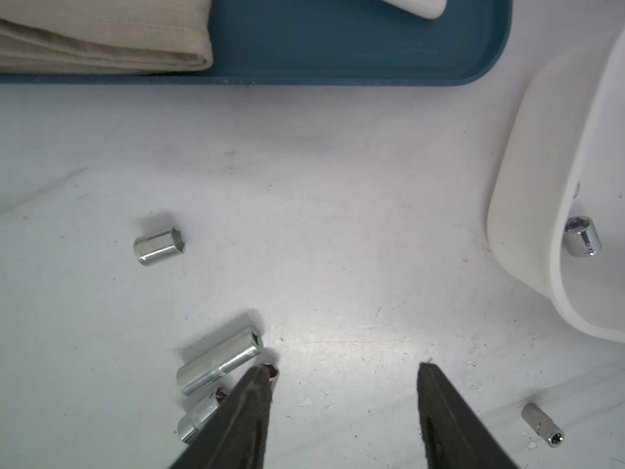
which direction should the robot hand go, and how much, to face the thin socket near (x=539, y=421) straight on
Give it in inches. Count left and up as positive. [-6.4, -5.9]
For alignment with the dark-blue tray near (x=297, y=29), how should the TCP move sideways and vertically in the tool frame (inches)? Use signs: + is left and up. [+0.7, +3.9]
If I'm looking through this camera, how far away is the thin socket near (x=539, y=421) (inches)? 8.8
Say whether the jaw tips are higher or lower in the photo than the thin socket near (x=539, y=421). higher
